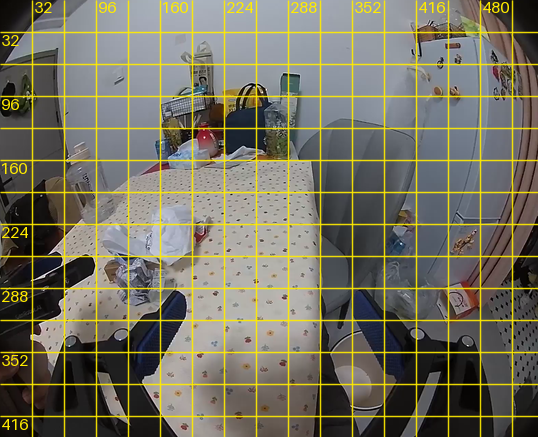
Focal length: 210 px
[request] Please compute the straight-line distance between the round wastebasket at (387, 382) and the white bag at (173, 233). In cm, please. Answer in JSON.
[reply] {"result_cm": 69.3}
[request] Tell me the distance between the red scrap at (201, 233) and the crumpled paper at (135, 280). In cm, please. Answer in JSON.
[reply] {"result_cm": 16.6}
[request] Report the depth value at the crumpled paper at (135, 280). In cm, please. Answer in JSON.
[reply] {"result_cm": 21.4}
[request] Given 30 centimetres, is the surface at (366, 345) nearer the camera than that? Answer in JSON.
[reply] {"result": false}
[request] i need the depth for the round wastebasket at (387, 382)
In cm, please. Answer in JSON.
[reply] {"result_cm": 40.3}
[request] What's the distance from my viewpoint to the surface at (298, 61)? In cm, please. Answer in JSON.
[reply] {"result_cm": 84.5}
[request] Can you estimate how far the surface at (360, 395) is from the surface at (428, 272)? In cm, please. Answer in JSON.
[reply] {"result_cm": 76.3}
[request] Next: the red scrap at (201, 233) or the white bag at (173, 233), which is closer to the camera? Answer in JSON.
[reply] {"result": "white bag"}
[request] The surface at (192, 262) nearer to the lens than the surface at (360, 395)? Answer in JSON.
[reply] {"result": true}
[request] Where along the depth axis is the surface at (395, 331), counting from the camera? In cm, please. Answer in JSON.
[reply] {"result_cm": 6.3}
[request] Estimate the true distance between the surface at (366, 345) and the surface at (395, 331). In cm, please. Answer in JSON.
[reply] {"result_cm": 59.3}
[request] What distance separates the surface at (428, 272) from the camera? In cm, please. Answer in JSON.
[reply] {"result_cm": 86.9}
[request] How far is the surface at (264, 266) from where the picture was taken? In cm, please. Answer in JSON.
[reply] {"result_cm": 29.5}
